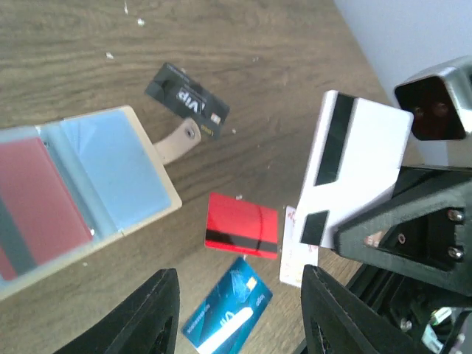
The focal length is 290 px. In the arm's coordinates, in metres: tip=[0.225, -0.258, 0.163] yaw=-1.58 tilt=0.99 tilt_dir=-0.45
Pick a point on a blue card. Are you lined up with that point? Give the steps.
Blue card: at (229, 313)
Where the gripper would land if lowered straight down: (126, 298)
Error right in the image ≈ 0.090 m
Error up in the image ≈ -0.011 m
Image right, in the arm's axes = (cos(yaw), sin(yaw)) = (cos(-1.58), sin(-1.58)) = (-0.009, -1.000)
Image up, in the arm's axes = (-sin(yaw), cos(yaw)) = (1.000, -0.009)
Move = error right × image right + error up × image up = 0.090 × (-0.009, -1.000) + (-0.011) × (1.000, -0.009) = (-0.012, -0.090) m
New position = tip + move = (0.225, -0.258) + (-0.012, -0.090) = (0.213, -0.348) m
Distance to move = √((-0.012)² + (-0.090)²) = 0.091 m
Lined up (within 0.02 m)? 0.091 ≥ 0.02, so no
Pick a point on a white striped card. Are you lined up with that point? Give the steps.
White striped card: at (361, 158)
Where the gripper would land if lowered straight down: (126, 298)
Error right in the image ≈ 0.067 m
Error up in the image ≈ 0.063 m
Image right, in the arm's axes = (cos(yaw), sin(yaw)) = (cos(-1.58), sin(-1.58)) = (-0.009, -1.000)
Image up, in the arm's axes = (-sin(yaw), cos(yaw)) = (1.000, -0.009)
Move = error right × image right + error up × image up = 0.067 × (-0.009, -1.000) + 0.063 × (1.000, -0.009) = (0.062, -0.068) m
New position = tip + move = (0.225, -0.258) + (0.062, -0.068) = (0.287, -0.326) m
Distance to move = √(0.062² + (-0.068)²) = 0.092 m
Lined up (within 0.02 m)? 0.092 ≥ 0.02, so no
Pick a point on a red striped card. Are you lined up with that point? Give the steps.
Red striped card: at (243, 225)
Where the gripper would land if lowered straight down: (126, 298)
Error right in the image ≈ 0.104 m
Error up in the image ≈ 0.071 m
Image right, in the arm's axes = (cos(yaw), sin(yaw)) = (cos(-1.58), sin(-1.58)) = (-0.009, -1.000)
Image up, in the arm's axes = (-sin(yaw), cos(yaw)) = (1.000, -0.009)
Move = error right × image right + error up × image up = 0.104 × (-0.009, -1.000) + 0.071 × (1.000, -0.009) = (0.070, -0.105) m
New position = tip + move = (0.225, -0.258) + (0.070, -0.105) = (0.295, -0.363) m
Distance to move = √(0.070² + (-0.105)²) = 0.126 m
Lined up (within 0.02 m)? 0.126 ≥ 0.02, so no
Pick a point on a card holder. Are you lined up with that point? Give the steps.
Card holder: at (167, 188)
Where the gripper would land if lowered straight down: (126, 298)
Error right in the image ≈ 0.022 m
Error up in the image ≈ 0.093 m
Image right, in the arm's axes = (cos(yaw), sin(yaw)) = (cos(-1.58), sin(-1.58)) = (-0.009, -1.000)
Image up, in the arm's axes = (-sin(yaw), cos(yaw)) = (1.000, -0.009)
Move = error right × image right + error up × image up = 0.022 × (-0.009, -1.000) + 0.093 × (1.000, -0.009) = (0.093, -0.023) m
New position = tip + move = (0.225, -0.258) + (0.093, -0.023) = (0.318, -0.281) m
Distance to move = √(0.093² + (-0.023)²) = 0.096 m
Lined up (within 0.02 m)? 0.096 ≥ 0.02, so no
